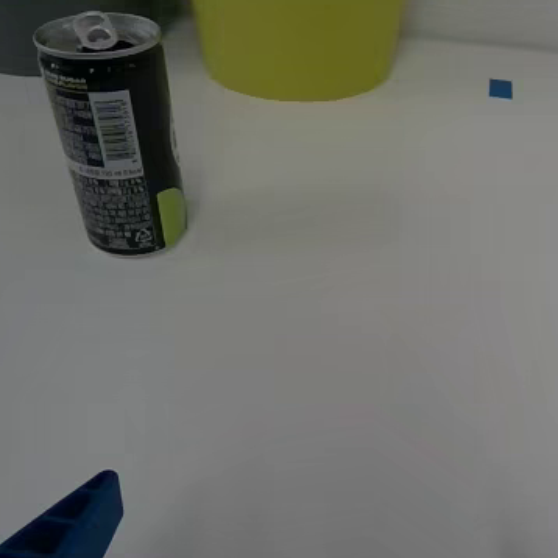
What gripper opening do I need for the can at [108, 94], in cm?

5 centimeters

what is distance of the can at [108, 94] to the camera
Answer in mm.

251 millimeters

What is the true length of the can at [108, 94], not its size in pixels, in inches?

4 inches

